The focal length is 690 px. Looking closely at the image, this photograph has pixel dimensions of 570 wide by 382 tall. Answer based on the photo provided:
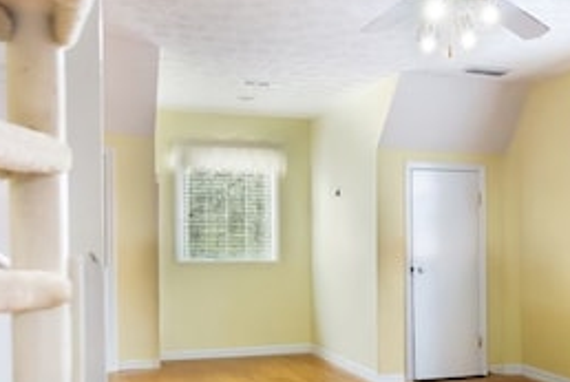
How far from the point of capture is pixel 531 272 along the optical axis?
5525 mm

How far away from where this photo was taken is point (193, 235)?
7.11 metres

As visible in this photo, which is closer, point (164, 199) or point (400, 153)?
point (400, 153)

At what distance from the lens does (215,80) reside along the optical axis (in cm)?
570

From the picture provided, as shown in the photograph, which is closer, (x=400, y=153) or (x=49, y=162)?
(x=49, y=162)

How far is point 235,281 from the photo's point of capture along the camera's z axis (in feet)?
23.5

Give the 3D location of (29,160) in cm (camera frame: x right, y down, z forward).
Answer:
(-30, -3, 94)

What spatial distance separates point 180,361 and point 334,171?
236 centimetres

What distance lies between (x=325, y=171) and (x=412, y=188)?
4.44 feet

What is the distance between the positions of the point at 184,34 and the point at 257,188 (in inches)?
119

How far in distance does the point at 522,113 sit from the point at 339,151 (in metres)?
1.77

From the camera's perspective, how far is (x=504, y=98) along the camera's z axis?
552 cm

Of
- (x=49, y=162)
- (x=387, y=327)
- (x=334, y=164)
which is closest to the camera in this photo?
(x=49, y=162)

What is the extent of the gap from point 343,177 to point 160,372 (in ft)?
7.85

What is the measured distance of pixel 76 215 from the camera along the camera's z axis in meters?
1.90

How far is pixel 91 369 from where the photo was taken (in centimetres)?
195

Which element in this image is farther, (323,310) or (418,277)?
(323,310)

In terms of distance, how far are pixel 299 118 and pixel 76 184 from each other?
5.56 metres

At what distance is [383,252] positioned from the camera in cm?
567

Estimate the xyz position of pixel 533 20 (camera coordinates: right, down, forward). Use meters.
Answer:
(1.05, -0.72, 2.81)

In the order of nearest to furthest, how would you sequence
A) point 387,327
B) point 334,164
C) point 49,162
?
point 49,162
point 387,327
point 334,164

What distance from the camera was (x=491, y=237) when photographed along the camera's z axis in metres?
5.82

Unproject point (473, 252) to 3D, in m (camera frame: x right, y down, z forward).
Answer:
(1.64, 0.54, 5.78)
